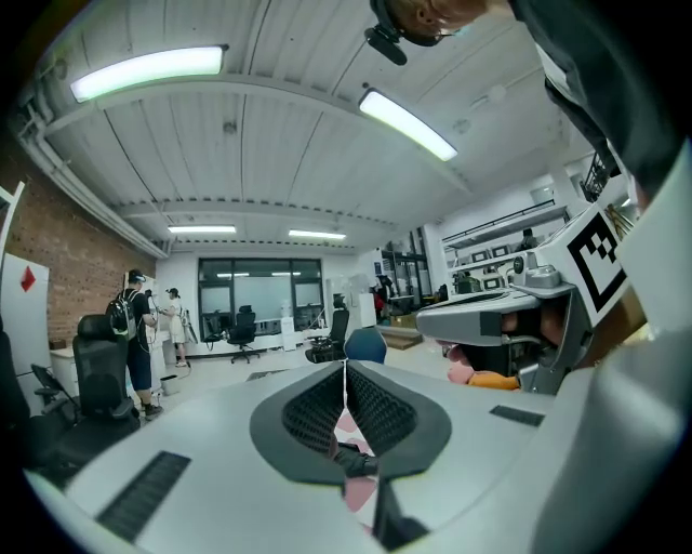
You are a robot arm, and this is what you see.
<question>What depth would a depth sensor at the camera report for the surface at (367, 342) (feet)? Return JSON.</question>
<answer>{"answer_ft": 5.5}</answer>
<question>does the surface at (330, 172) exceed 10 ft in distance from the camera
Return JSON.</question>
<answer>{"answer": false}</answer>
<question>How far is the surface at (360, 200) from the surface at (353, 216) (feet)? Return JSON.</question>
<answer>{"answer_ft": 2.0}</answer>
<question>Is the surface at (356, 241) more than 30 ft from where the picture was taken? Return JSON.</question>
<answer>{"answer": false}</answer>
<question>Quick one: depth of the surface at (388, 331) (feet)? Return JSON.</question>
<answer>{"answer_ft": 14.1}</answer>
<question>Report the depth value at the surface at (360, 200). In feet, please. Return JSON.</question>
<answer>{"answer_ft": 9.5}</answer>
